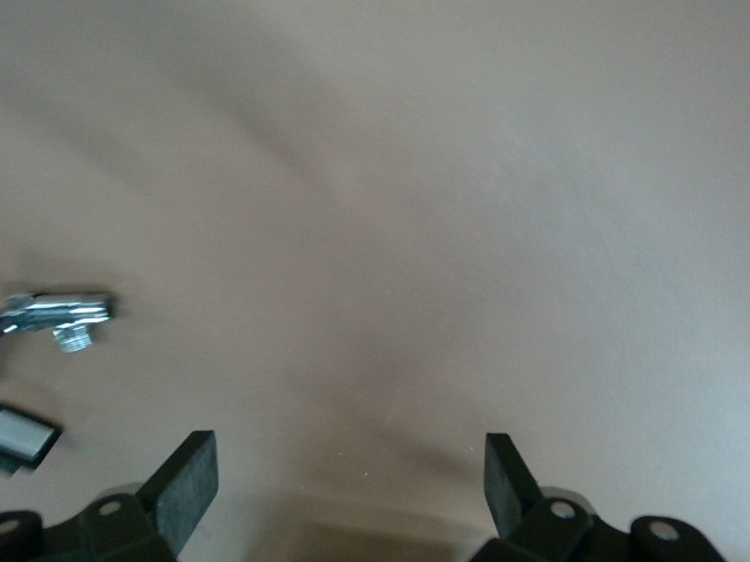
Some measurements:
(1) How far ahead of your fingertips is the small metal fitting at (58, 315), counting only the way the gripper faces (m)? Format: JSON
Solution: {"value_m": 0.120}
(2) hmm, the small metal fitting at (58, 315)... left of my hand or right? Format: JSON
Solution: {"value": "left"}
